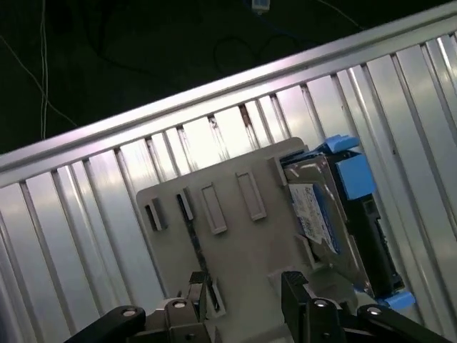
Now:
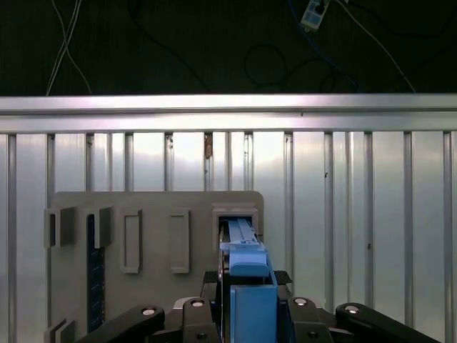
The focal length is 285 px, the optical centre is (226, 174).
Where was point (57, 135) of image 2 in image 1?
[122, 147]
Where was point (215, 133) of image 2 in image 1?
[247, 104]
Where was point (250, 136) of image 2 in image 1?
[274, 97]
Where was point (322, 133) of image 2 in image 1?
[329, 76]
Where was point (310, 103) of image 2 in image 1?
[312, 56]
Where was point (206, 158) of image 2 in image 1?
[246, 126]
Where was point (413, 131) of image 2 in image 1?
[397, 52]
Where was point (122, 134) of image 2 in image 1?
[174, 129]
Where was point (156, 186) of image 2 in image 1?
[215, 161]
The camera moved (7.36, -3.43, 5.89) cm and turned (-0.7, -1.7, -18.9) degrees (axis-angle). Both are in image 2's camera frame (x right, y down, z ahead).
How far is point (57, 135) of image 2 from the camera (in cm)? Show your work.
In image 1: (122, 147)
Lens distortion: small
With the camera's turn undone = (122, 147) rotated by (0.7, 1.7, 18.9) degrees = (146, 113)
Shift in x = 146 − 57 = 89 px
Pixels from centre = 146 − 226 = -80 px
Depth = (focal length × move right − pixels from centre × move ahead) / shift = (285 × 7.36 − (-80) × 5.89) / 89 = (2097.6 − (-471.2)) / 89 = 2568.8 / 89 = 28.9 cm
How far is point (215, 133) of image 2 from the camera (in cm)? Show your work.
In image 1: (247, 104)
Lens distortion: small
With the camera's turn undone = (247, 104) rotated by (0.7, 1.7, 18.9) degrees = (278, 112)
Shift in x = 278 − 215 = 63 px
Pixels from centre = 278 − 226 = 52 px
Depth = (focal length × move right − pixels from centre × move ahead) / shift = (285 × 7.36 − 52 × 5.89) / 63 = (2097.6 − 306.28) / 63 = 1791.32 / 63 = 28.4 cm
